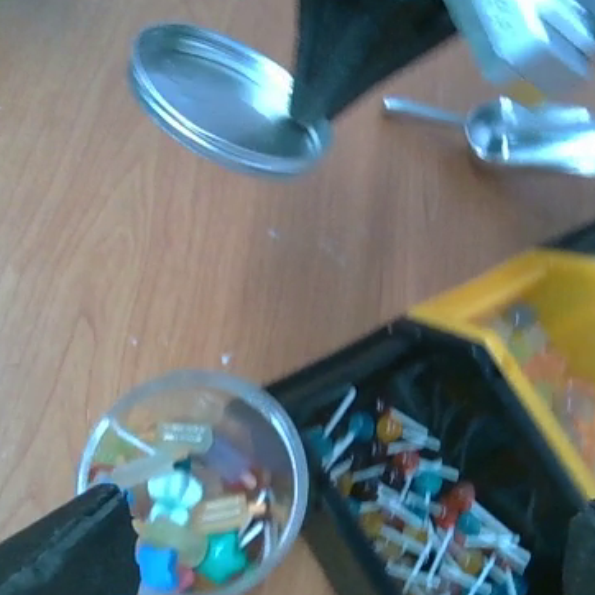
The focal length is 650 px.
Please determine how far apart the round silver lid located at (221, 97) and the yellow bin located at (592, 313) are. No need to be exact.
27 cm
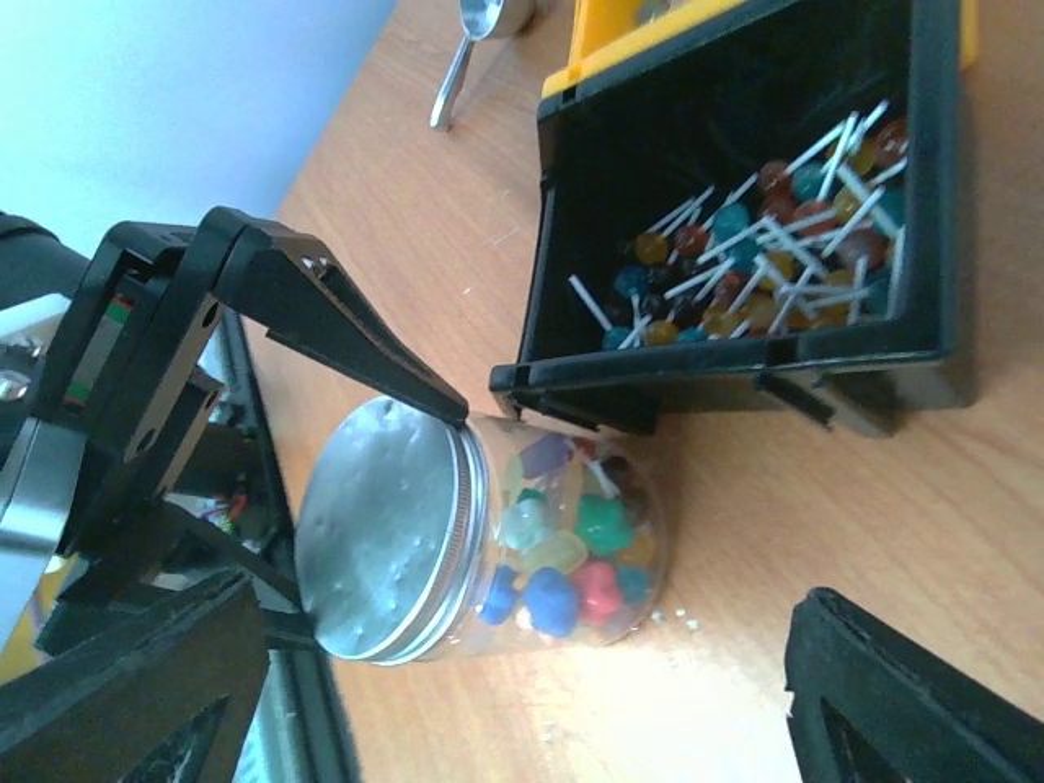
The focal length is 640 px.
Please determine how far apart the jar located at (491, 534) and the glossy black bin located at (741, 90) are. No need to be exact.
17 cm
